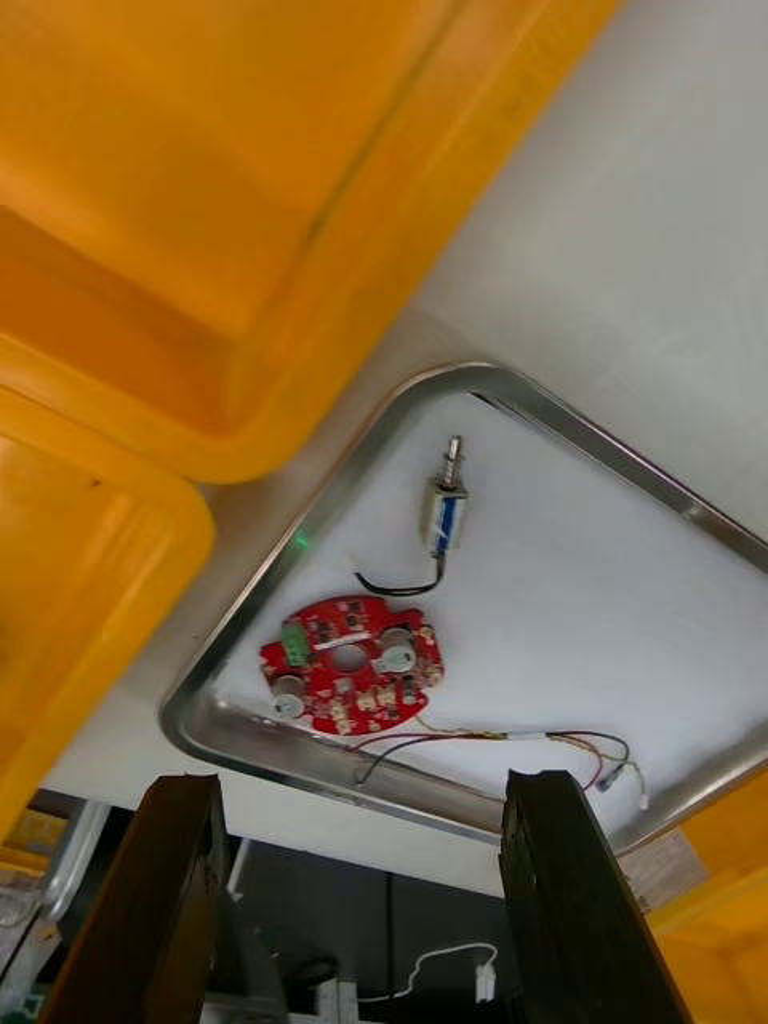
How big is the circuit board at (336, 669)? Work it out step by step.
True span: about 8.8 cm
Edges: (270, 687), (436, 644)
Span in pixels = sqrt((436 - 270)^2 + (687 - 644)^2) = 171 px
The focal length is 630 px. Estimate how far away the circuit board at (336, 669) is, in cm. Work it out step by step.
Distance = focal length * true span / span in pixels = 630 * 8.8 / 171 = 32.4 cm
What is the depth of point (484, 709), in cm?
36.9
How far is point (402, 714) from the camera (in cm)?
34.1
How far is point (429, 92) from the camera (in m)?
0.177
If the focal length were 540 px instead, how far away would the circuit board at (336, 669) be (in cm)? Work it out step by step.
Distance = focal length * true span / span in pixels = 540 * 8.8 / 171 = 27.8 cm
